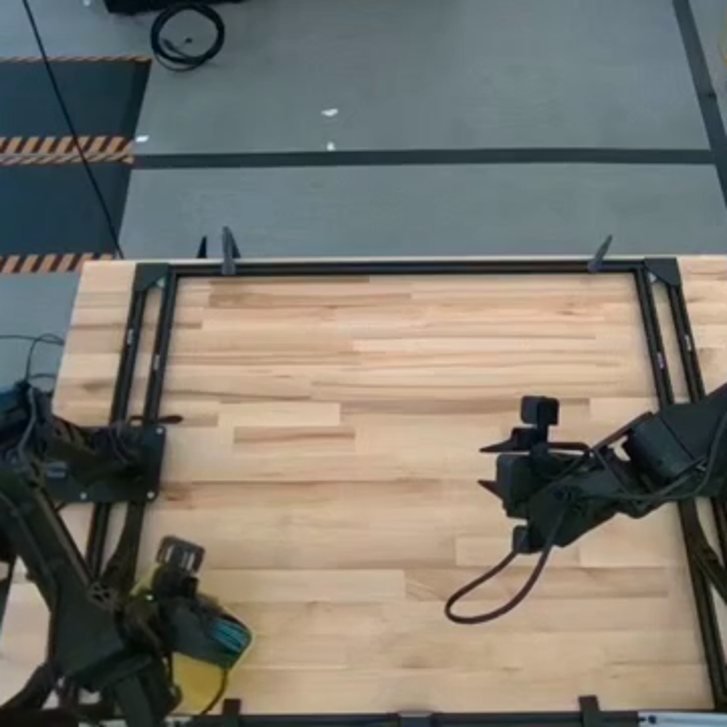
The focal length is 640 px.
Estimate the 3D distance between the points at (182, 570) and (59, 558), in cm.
20.2
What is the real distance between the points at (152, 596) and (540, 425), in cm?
50.5
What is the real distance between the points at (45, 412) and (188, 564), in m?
0.259
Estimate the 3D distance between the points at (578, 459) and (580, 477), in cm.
7.4
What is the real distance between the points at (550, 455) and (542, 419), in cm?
4.7
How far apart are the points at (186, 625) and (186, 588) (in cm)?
6.9
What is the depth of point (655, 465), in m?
0.621
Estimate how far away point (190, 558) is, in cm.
80.4
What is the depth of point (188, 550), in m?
0.806
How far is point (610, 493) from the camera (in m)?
0.618
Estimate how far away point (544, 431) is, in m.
0.755
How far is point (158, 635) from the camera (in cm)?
74.9
